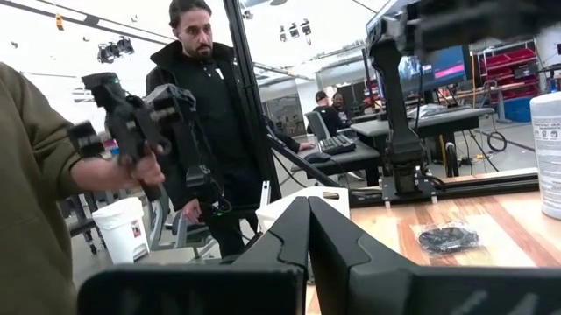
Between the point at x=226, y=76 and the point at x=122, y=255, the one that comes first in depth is the point at x=226, y=76.
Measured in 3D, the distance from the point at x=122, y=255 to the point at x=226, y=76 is 2.3 metres.
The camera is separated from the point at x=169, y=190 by 1.3 metres.
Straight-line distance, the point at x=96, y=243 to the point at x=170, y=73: 2.9 metres.
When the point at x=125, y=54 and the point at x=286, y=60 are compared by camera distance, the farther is the point at x=286, y=60.
